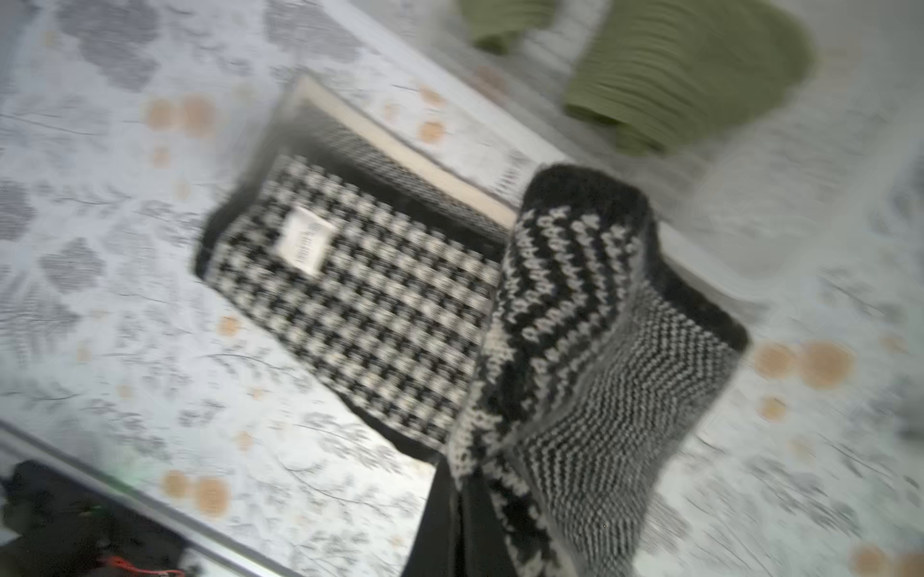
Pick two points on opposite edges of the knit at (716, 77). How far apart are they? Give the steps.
True span: about 17.0 cm
Edges: (572, 77), (805, 77)
Span in pixels = 805 - 572 = 233 px
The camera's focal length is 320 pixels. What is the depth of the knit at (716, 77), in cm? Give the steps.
Depth = focal length * true span / span in pixels = 320 * 17.0 / 233 = 23.3 cm
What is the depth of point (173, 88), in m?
0.319
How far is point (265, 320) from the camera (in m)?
0.311
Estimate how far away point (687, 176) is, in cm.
27.9
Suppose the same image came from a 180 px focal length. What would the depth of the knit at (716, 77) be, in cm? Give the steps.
Depth = focal length * true span / span in pixels = 180 * 17.0 / 233 = 13.1 cm
